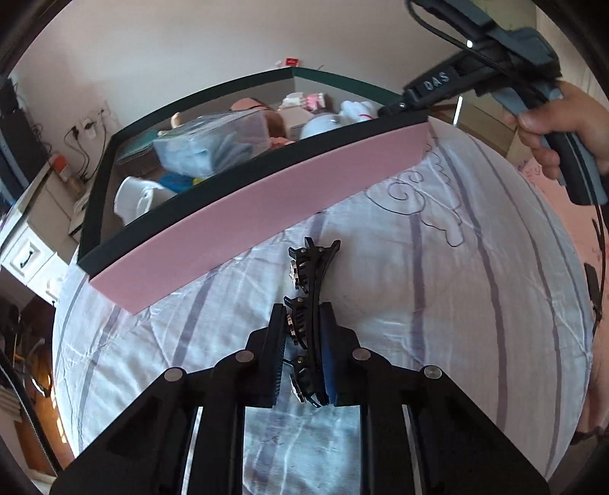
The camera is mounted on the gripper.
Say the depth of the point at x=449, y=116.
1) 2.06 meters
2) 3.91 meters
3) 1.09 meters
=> 1)
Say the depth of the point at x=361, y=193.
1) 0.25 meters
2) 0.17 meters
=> 2)
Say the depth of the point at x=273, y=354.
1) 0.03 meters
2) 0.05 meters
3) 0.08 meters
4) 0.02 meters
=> 3)
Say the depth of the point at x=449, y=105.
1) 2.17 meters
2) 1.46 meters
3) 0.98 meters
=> 1)
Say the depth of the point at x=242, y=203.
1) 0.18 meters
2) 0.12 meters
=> 2)
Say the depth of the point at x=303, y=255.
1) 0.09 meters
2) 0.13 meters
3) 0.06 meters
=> 2)
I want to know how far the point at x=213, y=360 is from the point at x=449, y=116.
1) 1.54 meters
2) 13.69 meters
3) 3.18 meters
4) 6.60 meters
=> 3)
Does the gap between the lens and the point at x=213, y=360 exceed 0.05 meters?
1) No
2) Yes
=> 2)
